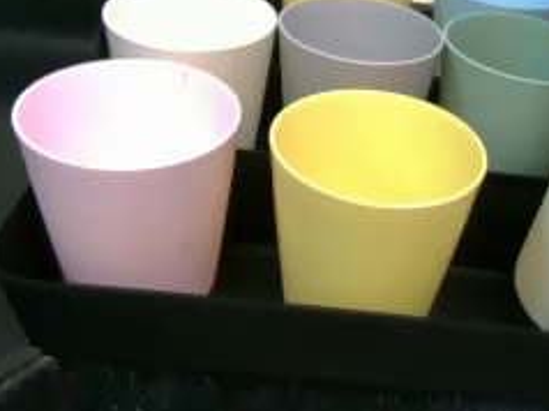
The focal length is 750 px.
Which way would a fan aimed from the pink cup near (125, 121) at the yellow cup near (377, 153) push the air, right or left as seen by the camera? right
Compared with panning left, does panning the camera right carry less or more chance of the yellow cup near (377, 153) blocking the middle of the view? more
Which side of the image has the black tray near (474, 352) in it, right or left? right
